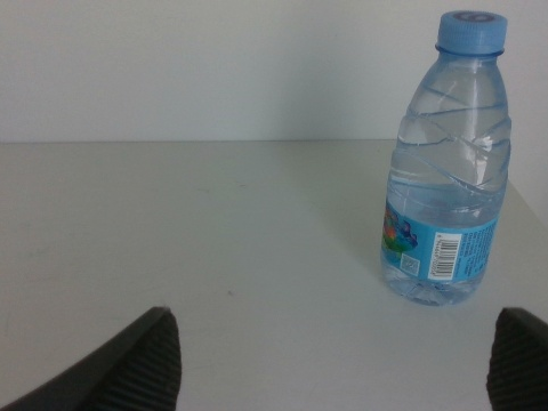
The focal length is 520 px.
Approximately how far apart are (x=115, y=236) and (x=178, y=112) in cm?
16.2

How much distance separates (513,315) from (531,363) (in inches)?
0.48

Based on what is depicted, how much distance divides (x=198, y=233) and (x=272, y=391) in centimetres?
14.7

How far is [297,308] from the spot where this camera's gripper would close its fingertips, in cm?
19.9

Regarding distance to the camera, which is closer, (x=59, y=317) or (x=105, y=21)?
(x=59, y=317)

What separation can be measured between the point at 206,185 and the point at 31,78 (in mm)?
187

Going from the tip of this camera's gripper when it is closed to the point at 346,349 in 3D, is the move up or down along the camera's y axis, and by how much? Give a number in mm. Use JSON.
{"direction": "down", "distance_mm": 49}

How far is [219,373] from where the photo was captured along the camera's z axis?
0.900 feet

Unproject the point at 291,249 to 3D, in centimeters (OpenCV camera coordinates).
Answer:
(1.2, 3.1, 36.4)

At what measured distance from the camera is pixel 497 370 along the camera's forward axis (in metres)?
0.11

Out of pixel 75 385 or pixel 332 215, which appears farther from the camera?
pixel 332 215

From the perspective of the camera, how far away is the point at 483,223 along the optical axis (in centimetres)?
27.8

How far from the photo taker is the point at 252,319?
30.7 centimetres

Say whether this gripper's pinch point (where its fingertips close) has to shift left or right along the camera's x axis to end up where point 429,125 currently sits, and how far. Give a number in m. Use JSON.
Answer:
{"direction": "right", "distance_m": 0.068}

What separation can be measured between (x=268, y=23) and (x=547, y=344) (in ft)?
1.32

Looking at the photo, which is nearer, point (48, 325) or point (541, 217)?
point (48, 325)

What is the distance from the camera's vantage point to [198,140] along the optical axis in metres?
0.51

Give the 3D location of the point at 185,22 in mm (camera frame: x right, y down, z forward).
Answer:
(-75, -156, 447)

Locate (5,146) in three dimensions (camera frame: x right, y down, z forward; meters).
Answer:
(-0.246, -0.054, 0.495)

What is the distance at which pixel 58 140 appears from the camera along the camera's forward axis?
508 millimetres

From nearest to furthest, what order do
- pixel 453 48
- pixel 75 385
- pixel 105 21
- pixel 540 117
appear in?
pixel 75 385, pixel 453 48, pixel 105 21, pixel 540 117

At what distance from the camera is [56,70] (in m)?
0.47

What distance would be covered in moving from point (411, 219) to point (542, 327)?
18.8 centimetres

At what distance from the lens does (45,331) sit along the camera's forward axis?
30.1cm

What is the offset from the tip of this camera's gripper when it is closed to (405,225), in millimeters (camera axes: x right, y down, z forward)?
(60, -20, 172)

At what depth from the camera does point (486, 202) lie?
0.27m

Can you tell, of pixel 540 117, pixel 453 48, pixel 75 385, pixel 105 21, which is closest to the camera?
pixel 75 385
